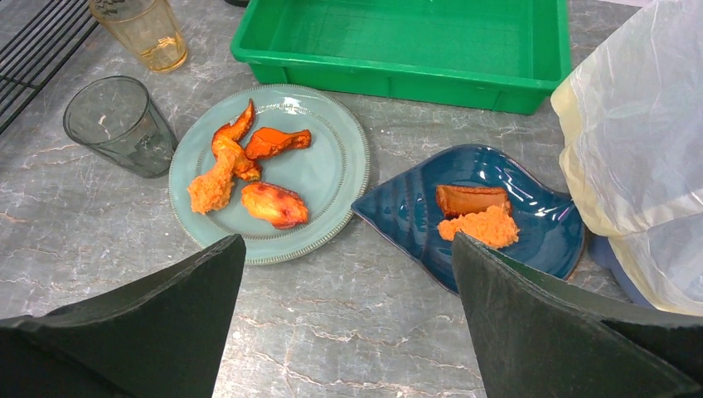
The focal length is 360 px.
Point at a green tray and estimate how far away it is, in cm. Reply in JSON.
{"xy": [464, 53], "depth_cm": 46.3}
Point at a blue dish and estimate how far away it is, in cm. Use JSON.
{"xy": [399, 207], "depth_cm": 36.1}
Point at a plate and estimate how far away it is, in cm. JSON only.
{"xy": [321, 170], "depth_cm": 39.4}
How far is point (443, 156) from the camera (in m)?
0.37
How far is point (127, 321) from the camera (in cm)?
7.2
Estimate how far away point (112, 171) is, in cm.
42.2
